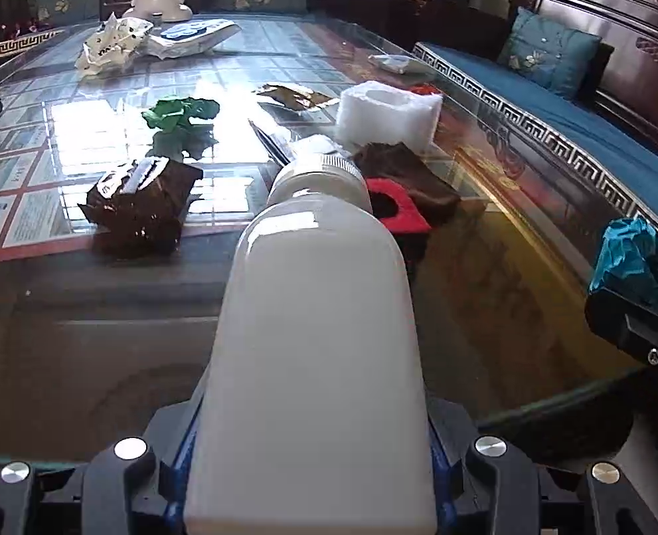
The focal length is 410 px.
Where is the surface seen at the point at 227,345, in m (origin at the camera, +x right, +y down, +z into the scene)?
(-0.022, 0.017, 0.088)

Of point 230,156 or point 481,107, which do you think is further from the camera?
point 481,107

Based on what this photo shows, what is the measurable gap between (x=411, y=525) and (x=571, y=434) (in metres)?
0.173

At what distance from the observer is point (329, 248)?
101 mm

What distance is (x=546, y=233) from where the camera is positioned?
32.7 cm

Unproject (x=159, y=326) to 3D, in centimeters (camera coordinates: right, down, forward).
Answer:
(-8.7, 3.0, 19.5)

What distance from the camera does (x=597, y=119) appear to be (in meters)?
1.211

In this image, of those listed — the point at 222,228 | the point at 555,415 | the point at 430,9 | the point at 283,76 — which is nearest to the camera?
the point at 555,415

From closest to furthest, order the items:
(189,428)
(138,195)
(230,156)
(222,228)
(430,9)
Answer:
(189,428)
(138,195)
(222,228)
(230,156)
(430,9)

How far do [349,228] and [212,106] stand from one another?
12.57 inches

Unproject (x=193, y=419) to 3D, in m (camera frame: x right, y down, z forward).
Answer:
(-0.031, 0.035, 0.085)

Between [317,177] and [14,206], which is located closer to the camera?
[317,177]

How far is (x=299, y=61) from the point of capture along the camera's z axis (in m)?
0.645

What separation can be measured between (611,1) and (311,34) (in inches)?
51.07

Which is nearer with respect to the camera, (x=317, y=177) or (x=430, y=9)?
(x=317, y=177)

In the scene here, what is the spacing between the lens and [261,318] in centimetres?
8.9

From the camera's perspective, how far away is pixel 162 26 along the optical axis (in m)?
0.917

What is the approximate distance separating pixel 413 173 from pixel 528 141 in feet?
0.984

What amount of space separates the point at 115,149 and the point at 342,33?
2.905 feet

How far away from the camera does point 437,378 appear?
199 millimetres

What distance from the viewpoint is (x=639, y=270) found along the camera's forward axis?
0.393 ft

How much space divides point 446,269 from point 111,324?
0.685 feet

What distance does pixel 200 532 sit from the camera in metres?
0.061
